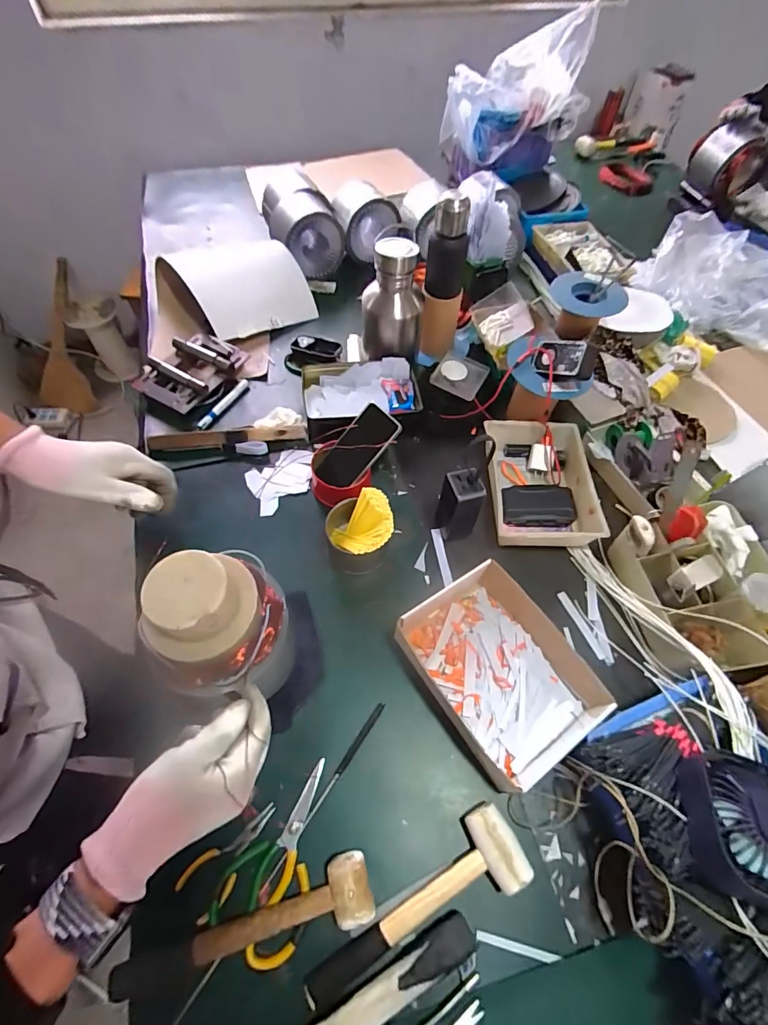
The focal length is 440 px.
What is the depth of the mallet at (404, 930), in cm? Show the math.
Edges: (507, 822), (309, 1024)
Physical size ≈ 30.5 cm
Size in the image = sqrt((507 - 309)^2 + (1024 - 822)^2) = 283 px
Distance from the camera = focal length * physical size / size in the image = 440 * 30.5 / 283 = 47.4 cm
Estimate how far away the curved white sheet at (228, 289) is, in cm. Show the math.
Edges: (158, 258), (317, 317)
Physical size ≈ 38.8 cm
Size in the image = sqrt((317 - 158)^2 + (317 - 258)^2) = 170 px
Distance from the camera = focal length * physical size / size in the image = 440 * 38.8 / 170 = 100.4 cm
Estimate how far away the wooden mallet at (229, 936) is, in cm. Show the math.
Edges: (109, 975), (370, 888)
Physical size ≈ 29.0 cm
Size in the image = sqrt((370 - 109)^2 + (975 - 888)^2) = 275 px
Distance from the camera = focal length * physical size / size in the image = 440 * 29.0 / 275 = 46.4 cm
